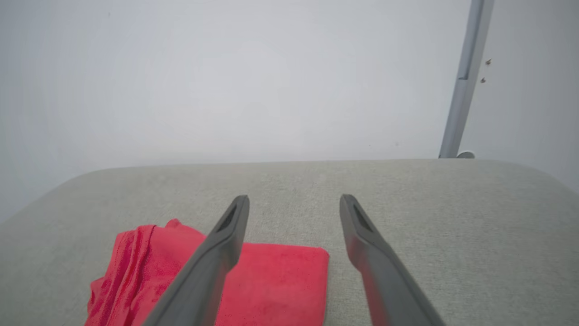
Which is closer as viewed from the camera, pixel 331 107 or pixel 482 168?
pixel 482 168

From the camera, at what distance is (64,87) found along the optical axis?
2.024ft

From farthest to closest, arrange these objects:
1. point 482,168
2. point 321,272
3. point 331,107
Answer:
point 331,107, point 482,168, point 321,272

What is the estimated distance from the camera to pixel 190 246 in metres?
0.22

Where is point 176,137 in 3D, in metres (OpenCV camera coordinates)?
(-0.336, -0.074, 0.663)

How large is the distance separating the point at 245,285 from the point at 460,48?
1.848 feet

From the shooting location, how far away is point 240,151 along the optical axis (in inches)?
25.95

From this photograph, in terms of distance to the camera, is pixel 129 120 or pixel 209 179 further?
pixel 129 120

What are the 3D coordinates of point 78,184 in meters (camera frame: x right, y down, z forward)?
(-0.535, 0.056, 0.548)

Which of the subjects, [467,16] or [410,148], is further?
[410,148]

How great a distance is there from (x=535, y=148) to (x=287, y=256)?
674mm

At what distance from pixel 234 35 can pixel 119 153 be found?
22.03 inches

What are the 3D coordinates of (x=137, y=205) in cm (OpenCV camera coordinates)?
(-26.6, 7.7, 38.7)

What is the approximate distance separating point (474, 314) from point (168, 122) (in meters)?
0.72

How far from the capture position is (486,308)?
7.13 inches

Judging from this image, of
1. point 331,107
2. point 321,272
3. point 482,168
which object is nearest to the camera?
point 321,272

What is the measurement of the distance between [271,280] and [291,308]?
0.03 metres

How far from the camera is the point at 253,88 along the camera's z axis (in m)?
0.55

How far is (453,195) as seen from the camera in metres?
0.30

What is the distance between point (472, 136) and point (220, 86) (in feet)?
2.06

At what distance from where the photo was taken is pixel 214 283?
6.7 cm

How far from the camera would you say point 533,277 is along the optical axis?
19.5cm

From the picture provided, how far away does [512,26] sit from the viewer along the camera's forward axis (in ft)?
1.30
